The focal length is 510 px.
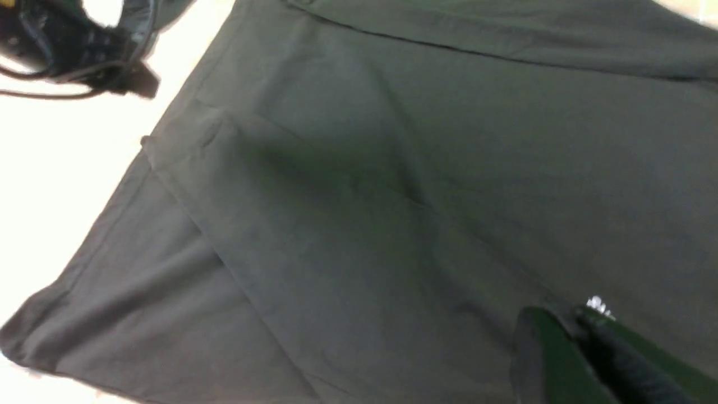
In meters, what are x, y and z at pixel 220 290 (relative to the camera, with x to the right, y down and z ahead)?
(-0.130, 0.069, 0.444)

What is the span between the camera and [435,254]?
41.7 centimetres

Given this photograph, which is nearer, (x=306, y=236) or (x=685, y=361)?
(x=685, y=361)

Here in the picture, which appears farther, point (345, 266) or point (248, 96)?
point (248, 96)

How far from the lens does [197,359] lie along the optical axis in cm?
41.3

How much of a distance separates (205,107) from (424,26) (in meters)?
0.268

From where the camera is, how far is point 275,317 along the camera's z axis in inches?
16.47

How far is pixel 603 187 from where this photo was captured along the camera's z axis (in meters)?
0.416

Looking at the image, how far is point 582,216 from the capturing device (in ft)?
1.330

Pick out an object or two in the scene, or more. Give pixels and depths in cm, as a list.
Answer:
- shirt (392, 197): 45.7 cm

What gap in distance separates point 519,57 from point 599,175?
16.2cm

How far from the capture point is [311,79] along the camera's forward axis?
576 millimetres

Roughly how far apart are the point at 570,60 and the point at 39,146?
614 mm

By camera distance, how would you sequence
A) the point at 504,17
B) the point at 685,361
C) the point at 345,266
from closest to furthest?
the point at 685,361, the point at 345,266, the point at 504,17

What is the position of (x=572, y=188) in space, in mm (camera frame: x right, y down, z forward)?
(168, -19, 422)

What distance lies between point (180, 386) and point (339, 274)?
0.152 meters

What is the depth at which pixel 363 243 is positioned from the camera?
43.8 centimetres

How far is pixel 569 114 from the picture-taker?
0.465 metres
